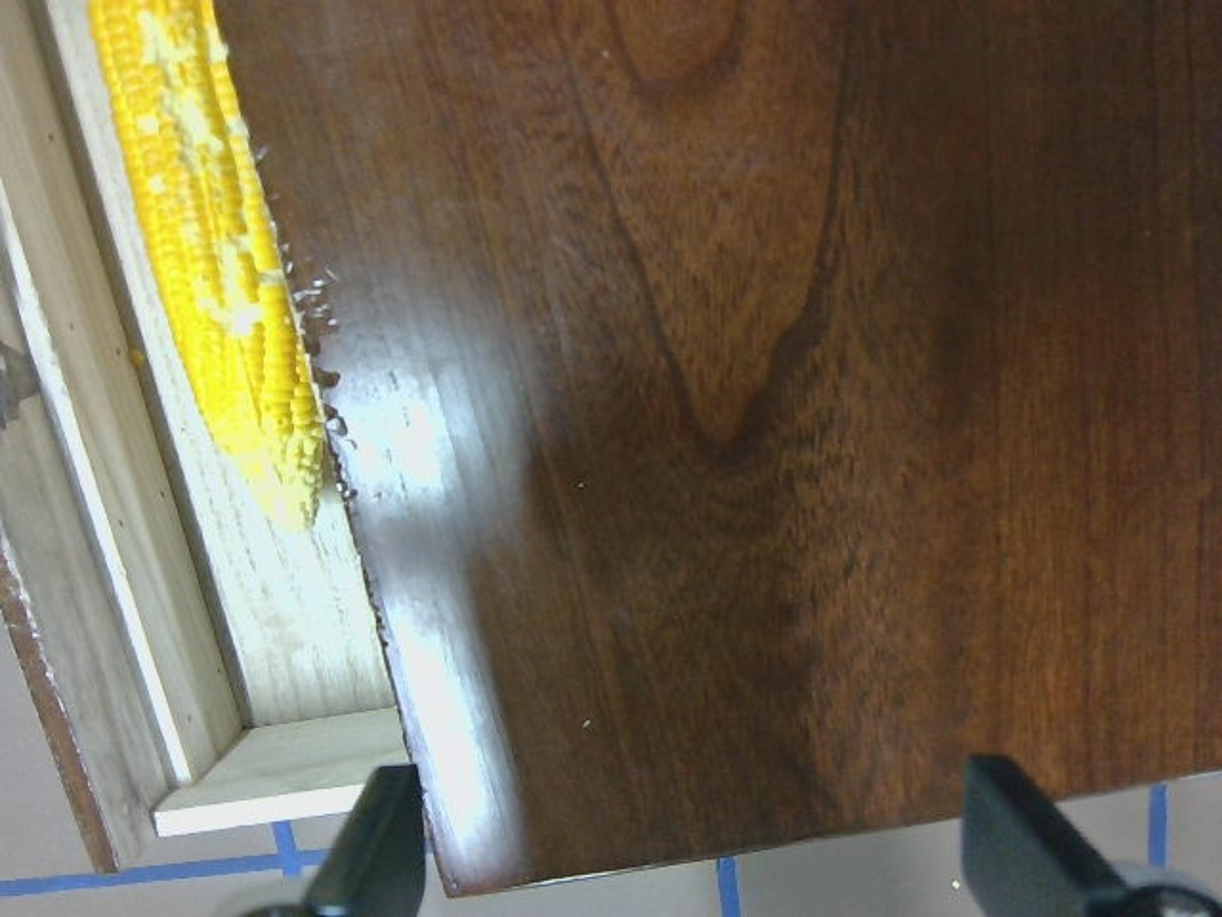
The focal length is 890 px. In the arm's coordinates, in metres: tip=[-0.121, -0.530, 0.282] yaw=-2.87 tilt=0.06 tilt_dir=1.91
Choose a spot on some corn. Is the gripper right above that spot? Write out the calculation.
Corn: pixel (201, 209)
Spot straight below the gripper: (663, 625)
Offset right in the image ≈ -0.127 m
Offset up in the image ≈ 0.114 m
Image right, in the arm's axes = (cos(yaw), sin(yaw)) = (cos(-2.87), sin(-2.87)) = (-0.963, -0.268)
Image up, in the arm's axes = (-sin(yaw), cos(yaw)) = (0.268, -0.963)
Move = offset right * image right + offset up * image up = -0.127 * (-0.963, -0.268) + 0.114 * (0.268, -0.963) = (0.153, -0.076) m
Goal = tip + move = (-0.121, -0.530) + (0.153, -0.076) = (0.032, -0.606) m
Distance to move = sqrt(0.153^2 + (-0.076)^2) = 0.171 m
Lined up (within 0.02 m)? 0.171 >= 0.02, so no
